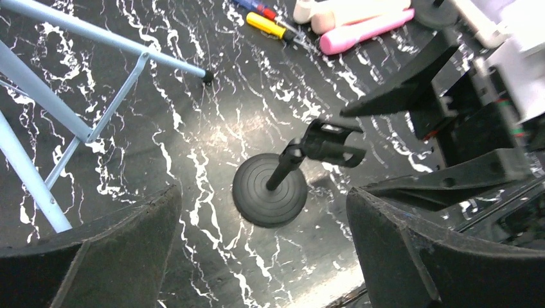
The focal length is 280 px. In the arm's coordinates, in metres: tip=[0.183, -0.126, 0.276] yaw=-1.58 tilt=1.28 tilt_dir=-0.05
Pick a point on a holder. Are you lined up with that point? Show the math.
Holder: at (269, 189)
Going straight down, the gripper lands at: (242, 241)
Offset right in the picture ≈ 0.038 m
Offset up in the picture ≈ 0.073 m
Picture right, in the arm's axes = (cos(yaw), sin(yaw)) = (cos(-1.58), sin(-1.58)) = (-0.009, -1.000)
Picture up, in the arm's axes = (-sin(yaw), cos(yaw)) = (1.000, -0.009)
Move = offset right · picture right + offset up · picture up = 0.038 · (-0.009, -1.000) + 0.073 · (1.000, -0.009) = (0.073, -0.039) m
Goal = tip + move = (0.183, -0.126) + (0.073, -0.039) = (0.256, -0.165) m
Length of the move = √(0.073² + (-0.039)²) = 0.083 m
Lined up (within 0.02 m)? 0.083 ≥ 0.02, so no
